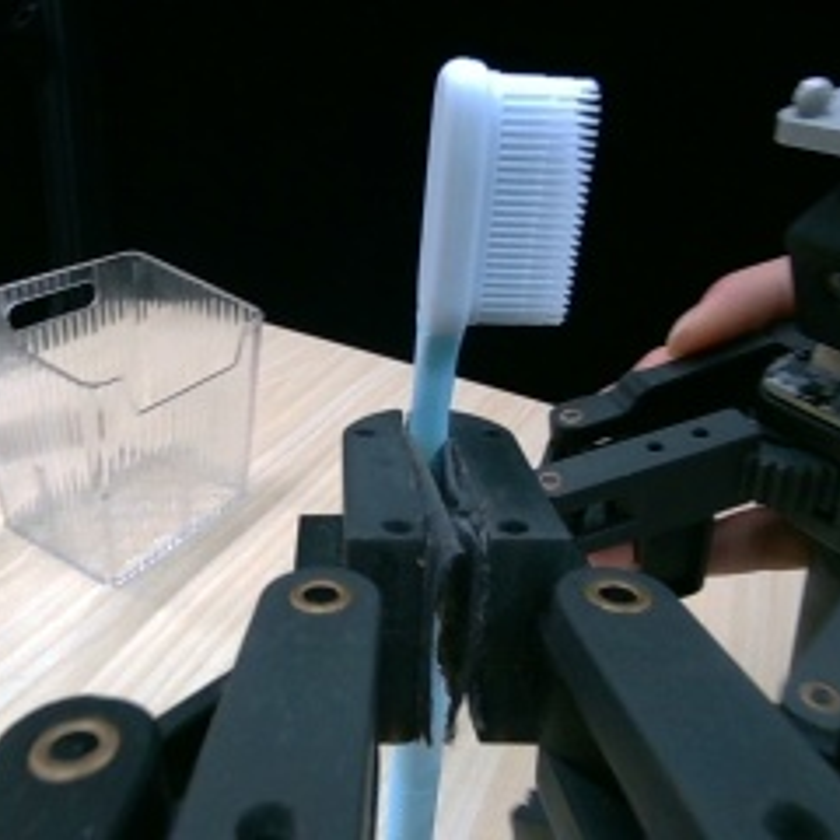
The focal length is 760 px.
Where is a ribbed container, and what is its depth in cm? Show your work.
Location: (110, 344)
Edge pixels: (92, 264), (169, 552)
Apparent size = √((169 - 92)² + (552 - 264)²) = 298 px
Actual size ≈ 14.6 cm
Depth = focal length × actual size / apparent size = 760 × 14.6 / 298 = 37.2 cm
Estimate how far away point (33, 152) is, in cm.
129.8
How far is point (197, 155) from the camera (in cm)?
112.1
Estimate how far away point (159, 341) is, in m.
0.397
